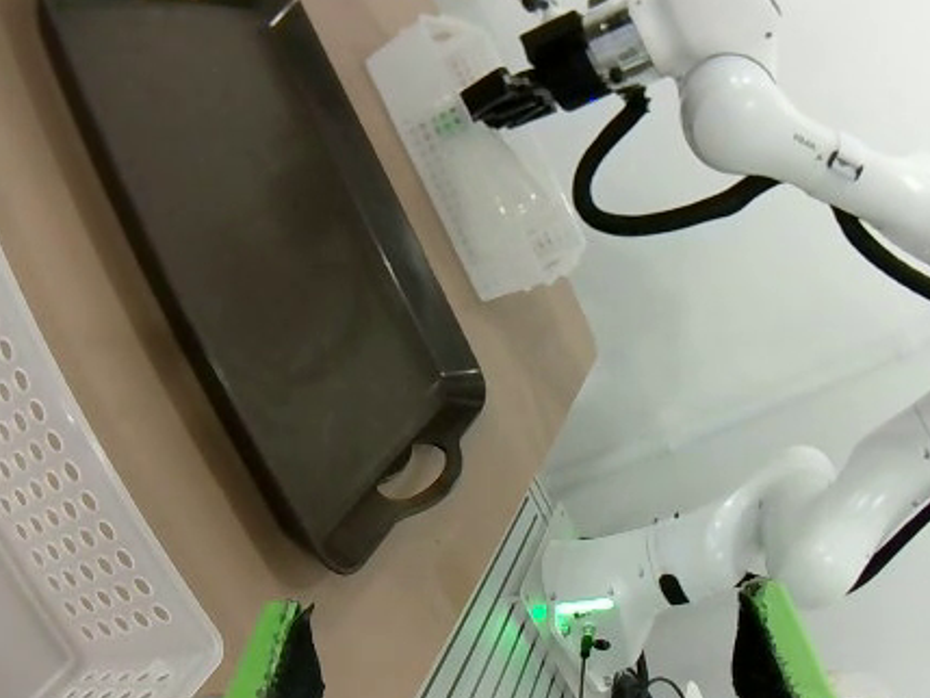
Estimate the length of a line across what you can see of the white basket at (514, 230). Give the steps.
Actual size: about 27.8 cm
Edges: (414, 25), (540, 285)
Size in the image = sqrt((540 - 414)^2 + (285 - 25)^2) = 289 px
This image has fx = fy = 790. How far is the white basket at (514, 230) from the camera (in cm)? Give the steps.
Depth = focal length * actual size / size in the image = 790 * 27.8 / 289 = 76.0 cm
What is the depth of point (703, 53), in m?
0.643
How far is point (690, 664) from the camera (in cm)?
172.9
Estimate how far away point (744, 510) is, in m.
0.945
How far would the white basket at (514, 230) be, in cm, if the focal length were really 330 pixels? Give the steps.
Depth = focal length * actual size / size in the image = 330 * 27.8 / 289 = 31.7 cm
